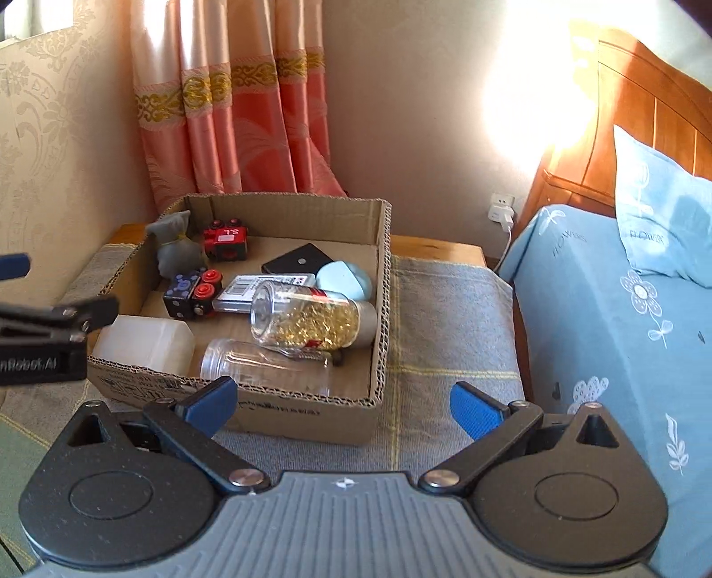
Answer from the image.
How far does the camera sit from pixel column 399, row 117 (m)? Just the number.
0.869
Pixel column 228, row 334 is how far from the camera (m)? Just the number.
0.292
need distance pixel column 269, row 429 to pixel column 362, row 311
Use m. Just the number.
0.115
